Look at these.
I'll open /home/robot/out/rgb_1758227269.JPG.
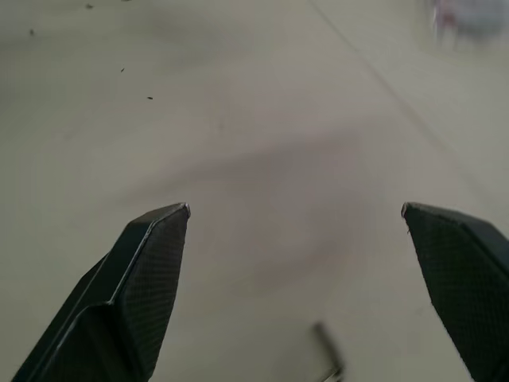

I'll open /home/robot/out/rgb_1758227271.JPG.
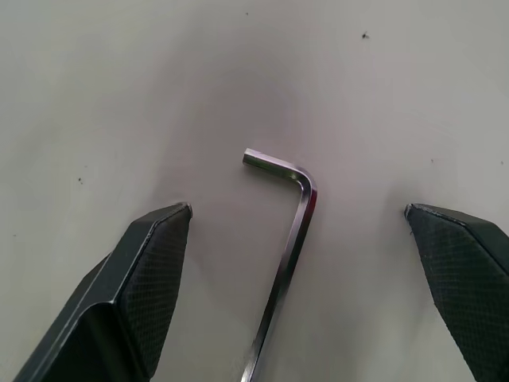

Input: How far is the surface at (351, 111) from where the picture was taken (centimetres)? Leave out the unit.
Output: 11.0
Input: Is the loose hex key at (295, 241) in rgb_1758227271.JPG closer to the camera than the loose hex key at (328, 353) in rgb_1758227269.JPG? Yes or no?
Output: yes
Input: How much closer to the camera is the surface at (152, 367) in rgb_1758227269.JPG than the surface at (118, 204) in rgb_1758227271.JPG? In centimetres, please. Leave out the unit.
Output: 3.8
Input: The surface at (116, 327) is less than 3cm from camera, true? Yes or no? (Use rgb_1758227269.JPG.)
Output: no
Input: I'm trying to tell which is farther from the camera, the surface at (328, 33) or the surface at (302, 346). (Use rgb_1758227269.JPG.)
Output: surface at (328, 33)
